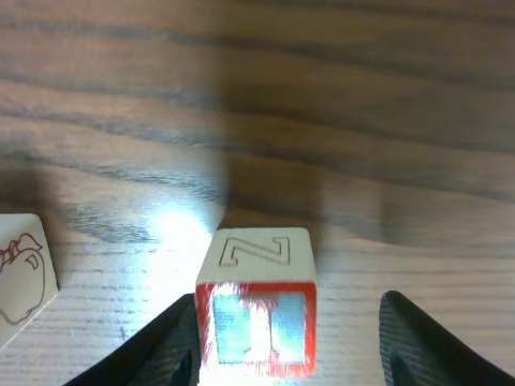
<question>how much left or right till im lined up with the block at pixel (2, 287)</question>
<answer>Left: 3.0 inches.</answer>
